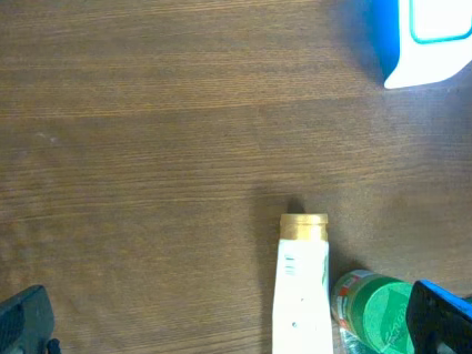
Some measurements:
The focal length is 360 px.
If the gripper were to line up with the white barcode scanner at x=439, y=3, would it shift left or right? right
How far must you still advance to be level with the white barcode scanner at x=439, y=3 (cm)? 32.8 centimeters
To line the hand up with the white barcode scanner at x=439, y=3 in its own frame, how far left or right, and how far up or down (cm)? 20.7 centimeters right; 7.0 centimeters up
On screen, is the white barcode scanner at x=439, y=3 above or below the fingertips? above
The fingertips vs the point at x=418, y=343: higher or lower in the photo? higher
